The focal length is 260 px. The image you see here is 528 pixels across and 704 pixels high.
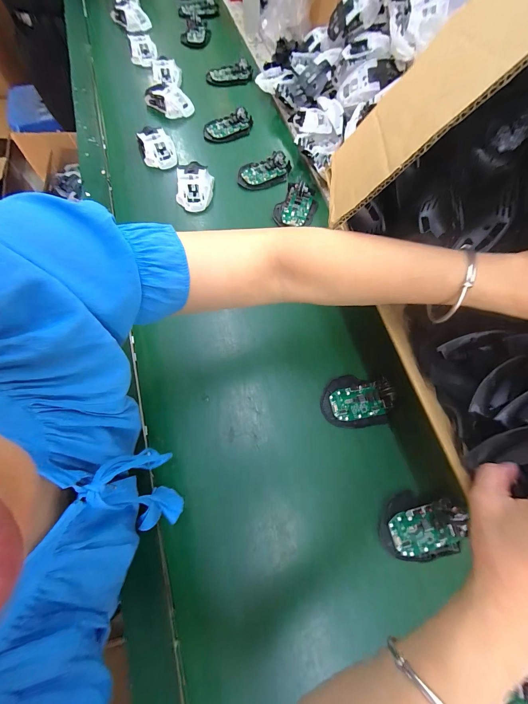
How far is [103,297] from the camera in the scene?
0.19 metres

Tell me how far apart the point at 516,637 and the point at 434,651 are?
0.167 feet

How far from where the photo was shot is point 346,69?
526 millimetres

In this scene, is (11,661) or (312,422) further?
(312,422)

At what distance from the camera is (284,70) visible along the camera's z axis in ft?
2.01

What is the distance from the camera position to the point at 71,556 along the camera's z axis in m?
0.20

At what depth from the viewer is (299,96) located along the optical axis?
1.868 feet

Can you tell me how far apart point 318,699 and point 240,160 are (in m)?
0.75

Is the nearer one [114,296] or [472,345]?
[114,296]

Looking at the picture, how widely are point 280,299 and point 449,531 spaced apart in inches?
13.98

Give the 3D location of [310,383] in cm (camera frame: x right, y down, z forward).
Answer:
(7.1, 4.8, 40.4)

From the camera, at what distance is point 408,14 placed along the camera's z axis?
466 mm

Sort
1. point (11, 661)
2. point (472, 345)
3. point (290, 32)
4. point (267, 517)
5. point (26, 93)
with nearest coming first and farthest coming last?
point (11, 661) < point (472, 345) < point (267, 517) < point (290, 32) < point (26, 93)

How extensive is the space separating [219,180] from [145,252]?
1.379 feet

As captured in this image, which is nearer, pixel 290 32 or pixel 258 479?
pixel 258 479

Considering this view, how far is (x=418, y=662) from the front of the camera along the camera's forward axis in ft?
0.58

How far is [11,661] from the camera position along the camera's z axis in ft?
0.47

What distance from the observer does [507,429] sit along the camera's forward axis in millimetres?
236

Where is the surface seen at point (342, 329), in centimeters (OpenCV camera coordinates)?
(12.5, -3.5, 42.1)

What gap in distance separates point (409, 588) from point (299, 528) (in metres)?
0.14

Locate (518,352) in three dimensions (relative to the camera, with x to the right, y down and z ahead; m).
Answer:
(0.247, 0.000, 0.256)

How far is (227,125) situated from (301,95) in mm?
170

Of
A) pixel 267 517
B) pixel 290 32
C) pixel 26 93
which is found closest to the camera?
pixel 267 517
